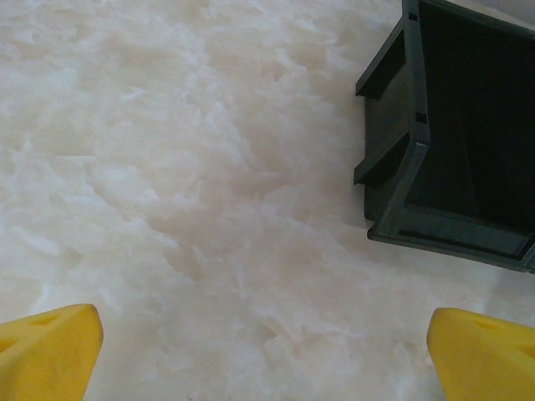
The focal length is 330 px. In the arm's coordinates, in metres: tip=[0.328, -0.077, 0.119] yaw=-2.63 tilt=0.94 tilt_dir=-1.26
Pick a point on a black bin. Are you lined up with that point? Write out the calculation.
Black bin: pixel (446, 171)
Going straight down, the gripper lands at: (214, 342)
Error right in the image ≈ 0.185 m
Error up in the image ≈ 0.137 m
Image right, in the arm's axes = (cos(yaw), sin(yaw)) = (cos(-2.63), sin(-2.63)) = (-0.872, -0.490)
Image up, in the arm's axes = (-sin(yaw), cos(yaw)) = (0.490, -0.872)
Move = error right · image right + error up · image up = 0.185 · (-0.872, -0.490) + 0.137 · (0.490, -0.872) = (-0.094, -0.210) m
Target = tip + move = (0.328, -0.077) + (-0.094, -0.210) = (0.234, -0.287) m
Length of the move = √((-0.094)² + (-0.210)²) = 0.230 m
Lined up (within 0.02 m)? 0.230 ≥ 0.02, so no
